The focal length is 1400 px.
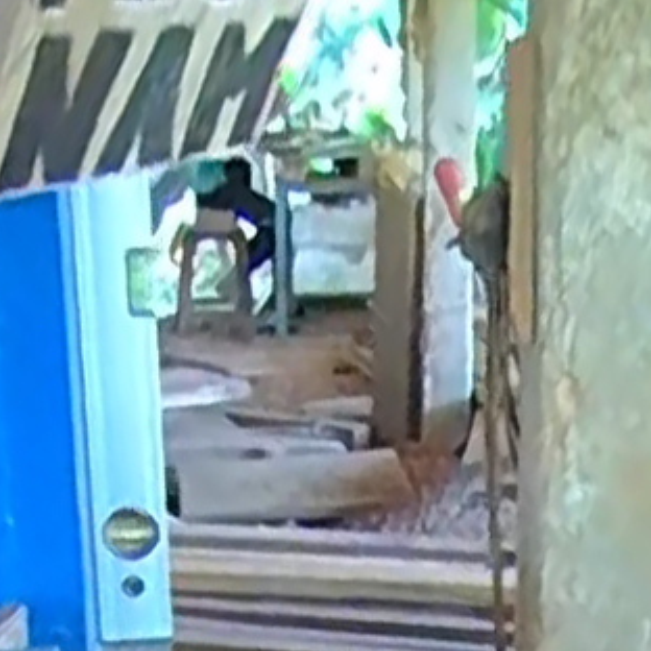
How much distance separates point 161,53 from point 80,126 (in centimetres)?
4.3

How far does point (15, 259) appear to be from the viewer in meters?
0.784

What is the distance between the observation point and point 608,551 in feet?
3.627

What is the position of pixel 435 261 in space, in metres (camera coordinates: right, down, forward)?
(0.220, -0.125, 2.866)

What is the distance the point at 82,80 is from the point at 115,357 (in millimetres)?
382

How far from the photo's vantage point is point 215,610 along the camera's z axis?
2221 millimetres

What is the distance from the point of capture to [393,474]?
2715 millimetres

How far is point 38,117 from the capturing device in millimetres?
514

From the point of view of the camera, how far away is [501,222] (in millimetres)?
1113

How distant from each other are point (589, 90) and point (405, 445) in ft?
6.352

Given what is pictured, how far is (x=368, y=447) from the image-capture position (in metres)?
2.884

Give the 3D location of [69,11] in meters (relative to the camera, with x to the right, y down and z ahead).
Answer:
(-0.088, -0.107, 0.494)

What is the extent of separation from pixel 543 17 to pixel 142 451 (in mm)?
423

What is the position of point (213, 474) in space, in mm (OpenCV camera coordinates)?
(-219, 292, 2730)

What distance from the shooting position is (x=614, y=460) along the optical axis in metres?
1.087

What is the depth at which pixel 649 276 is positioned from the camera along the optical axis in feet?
3.468

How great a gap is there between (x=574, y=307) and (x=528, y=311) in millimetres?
43
